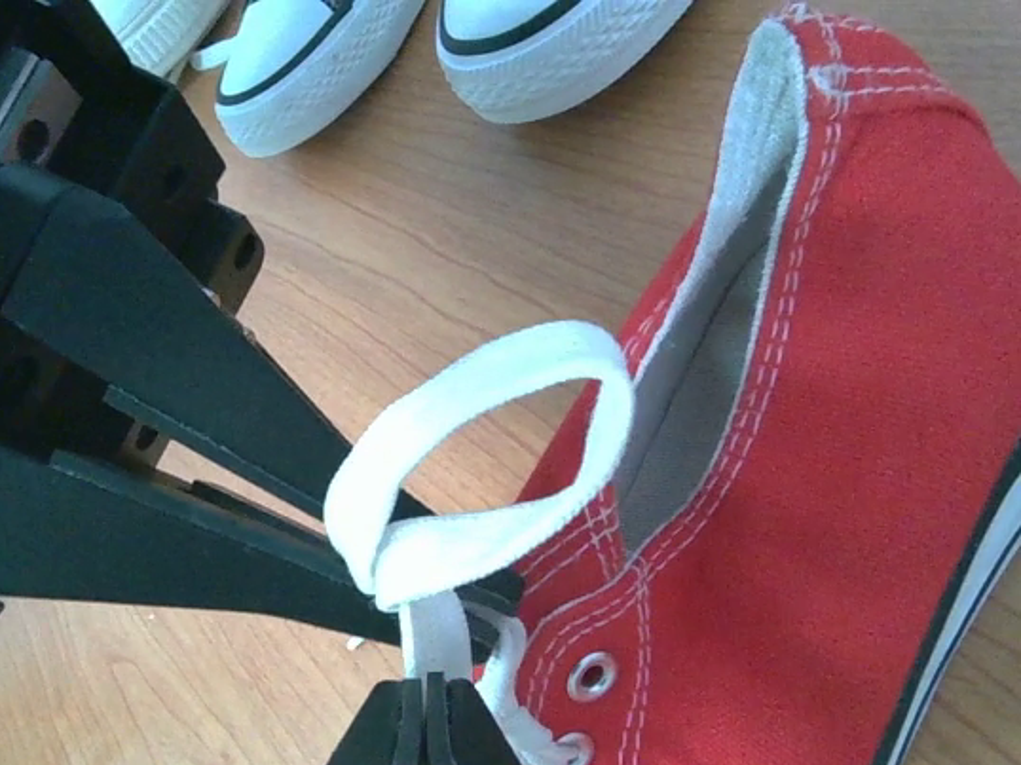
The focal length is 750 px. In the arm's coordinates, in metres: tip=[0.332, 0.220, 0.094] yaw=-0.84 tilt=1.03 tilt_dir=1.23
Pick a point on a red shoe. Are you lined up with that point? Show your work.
Red shoe: at (748, 627)
Going straight down, the gripper lands at: (586, 731)
Gap right in the image ≈ 0.029 m
Gap up in the image ≈ 0.016 m
Image right, in the arm's axes = (cos(yaw), sin(yaw)) = (cos(-0.84), sin(-0.84)) = (0.667, -0.745)
Image up, in the arm's axes = (-sin(yaw), cos(yaw)) = (0.745, 0.667)
Move = gap right · image right + gap up · image up = 0.029 · (0.667, -0.745) + 0.016 · (0.745, 0.667) = (0.031, -0.011) m
Goal = tip + move = (0.332, 0.220) + (0.031, -0.011) = (0.363, 0.209) m
Distance to move = √(0.031² + (-0.011)²) = 0.033 m
Lined up (within 0.02 m)? 0.033 ≥ 0.02, so no
